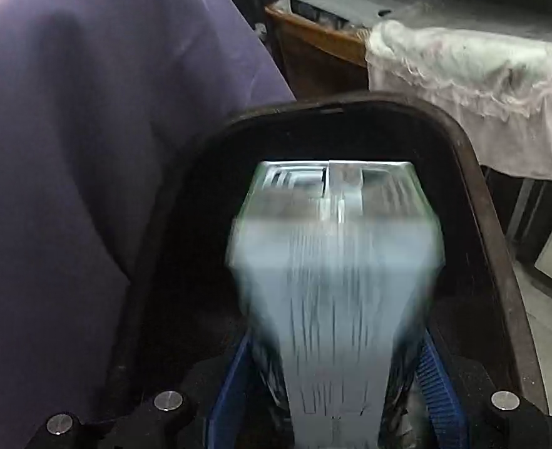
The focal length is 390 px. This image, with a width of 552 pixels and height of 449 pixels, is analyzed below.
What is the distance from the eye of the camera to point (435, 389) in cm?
8.5

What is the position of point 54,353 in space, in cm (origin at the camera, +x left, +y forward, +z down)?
(9.1, 13.0, 5.0)

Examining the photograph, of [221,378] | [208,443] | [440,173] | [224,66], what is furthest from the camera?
[224,66]

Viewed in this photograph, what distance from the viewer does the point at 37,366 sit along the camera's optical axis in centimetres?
11.6

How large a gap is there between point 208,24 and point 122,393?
9.19 inches

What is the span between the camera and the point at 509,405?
0.065m

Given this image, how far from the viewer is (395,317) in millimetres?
81

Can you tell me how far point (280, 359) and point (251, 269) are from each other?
26 mm

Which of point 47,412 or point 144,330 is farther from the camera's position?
point 144,330

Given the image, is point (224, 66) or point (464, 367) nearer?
point (464, 367)

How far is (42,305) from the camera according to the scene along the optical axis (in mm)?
125

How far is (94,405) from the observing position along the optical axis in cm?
16.1

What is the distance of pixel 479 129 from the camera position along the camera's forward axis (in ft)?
1.574

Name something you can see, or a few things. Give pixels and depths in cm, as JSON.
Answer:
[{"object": "open dark brown bin", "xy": [485, 225], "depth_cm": 17.7}, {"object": "blurred green-and-white milk carton", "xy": [335, 288], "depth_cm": 7.8}]

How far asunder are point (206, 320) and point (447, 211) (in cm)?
19.7

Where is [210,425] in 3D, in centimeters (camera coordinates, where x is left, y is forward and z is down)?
(1.5, 7.3, 4.2)

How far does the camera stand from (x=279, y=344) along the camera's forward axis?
8.8 cm
